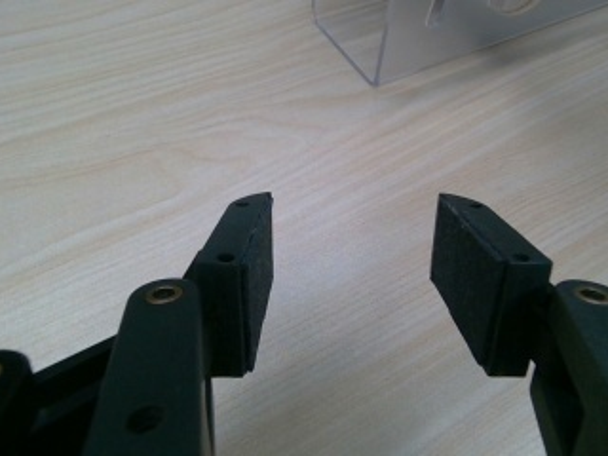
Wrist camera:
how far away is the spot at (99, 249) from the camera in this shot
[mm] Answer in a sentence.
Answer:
Seen from the camera, the spot at (99, 249) lies at a depth of 162 mm.
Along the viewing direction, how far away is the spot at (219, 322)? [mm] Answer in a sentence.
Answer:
From the lens, the spot at (219, 322) is about 81 mm away.
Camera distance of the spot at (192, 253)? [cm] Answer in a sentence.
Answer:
From where the picture was taken, the spot at (192, 253) is about 16.2 cm away.
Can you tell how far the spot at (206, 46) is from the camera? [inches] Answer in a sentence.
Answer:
Seen from the camera, the spot at (206, 46) lies at a depth of 8.9 in.
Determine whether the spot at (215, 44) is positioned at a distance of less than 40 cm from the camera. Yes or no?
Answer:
Yes
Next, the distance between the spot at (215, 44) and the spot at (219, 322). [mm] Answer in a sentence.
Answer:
Measured in 3D, the distance from the spot at (215, 44) to the spot at (219, 322) is 189 mm.
